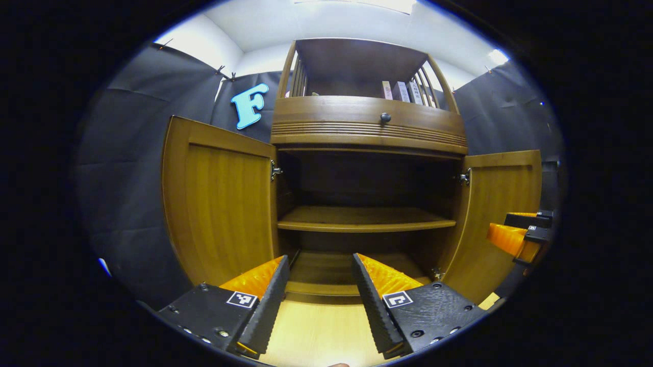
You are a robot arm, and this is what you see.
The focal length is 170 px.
**Give the depth of the shelf @ (365, 221) relative to the camera. Roughly is fine.**
47 centimeters.

**Is the point at (360, 81) more than 48 centimeters from where the picture was taken?**
Yes.

**Compute the depth of the point at (383, 247) in camera coordinates. Roughly is fine.**
80 centimeters.

**The point at (335, 245) — depth? Roughly is fine.**
82 centimeters.

**Does the camera see the point at (203, 133) from a shorter distance than the point at (318, 303)?**
Yes.

**Looking at this photo, is the point at (192, 194) farther from the camera than the point at (384, 208)?**
No.

**Taking depth into account, what's the distance between the shelf @ (365, 221) and the point at (192, 194)? Roughly is fine.**
44 centimeters.

**how far the point at (203, 133) from the point at (383, 247)
Roughly is fine.**
93 centimeters.

